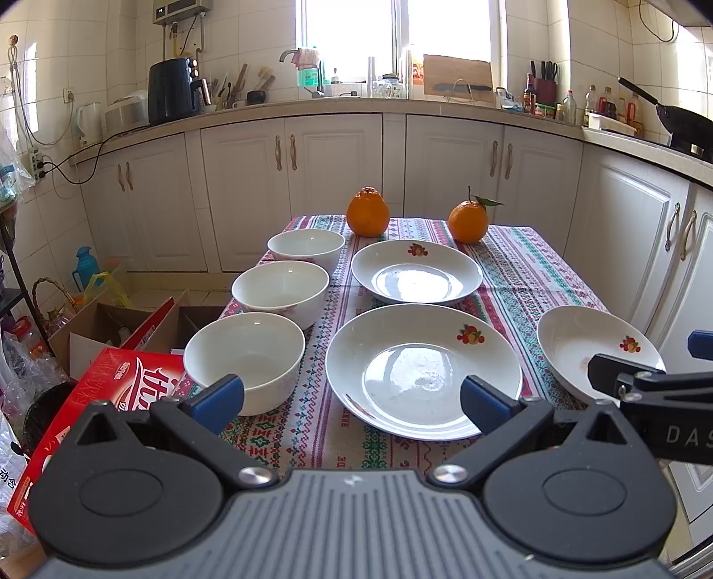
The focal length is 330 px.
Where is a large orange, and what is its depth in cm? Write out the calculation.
Position in the image: (367, 214)
Opposite edges: (352, 198), (384, 231)
Size in pixels = √((384 − 352)² + (231 − 198)²) = 46 px
Real size ≈ 8.4 cm
Depth = focal length × real size ÷ size in pixels = 330 × 8.4 ÷ 46 = 60.3 cm
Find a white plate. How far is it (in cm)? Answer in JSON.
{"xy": [397, 364], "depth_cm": 32.2}
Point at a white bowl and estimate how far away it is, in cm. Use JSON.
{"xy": [258, 346], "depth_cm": 31.6}
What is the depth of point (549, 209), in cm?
117.2
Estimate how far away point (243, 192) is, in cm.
126.5
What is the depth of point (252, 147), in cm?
116.0
